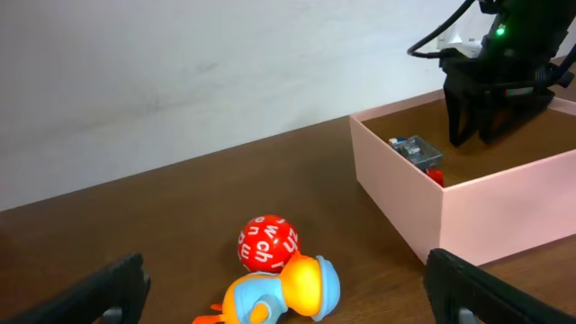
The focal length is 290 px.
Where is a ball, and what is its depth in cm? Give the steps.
Position in the image: (268, 243)
Opposite edges: (238, 244), (299, 244)
Span in the image = 299 - 238 = 61 px
Real span ≈ 6.3 cm
Distance = focal length * real span / span in the image = 290 * 6.3 / 61 = 30.0 cm
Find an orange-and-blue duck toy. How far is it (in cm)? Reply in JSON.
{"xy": [302, 289], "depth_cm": 24.6}
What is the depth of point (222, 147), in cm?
63.8
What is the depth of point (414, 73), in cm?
64.1
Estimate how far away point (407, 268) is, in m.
0.285
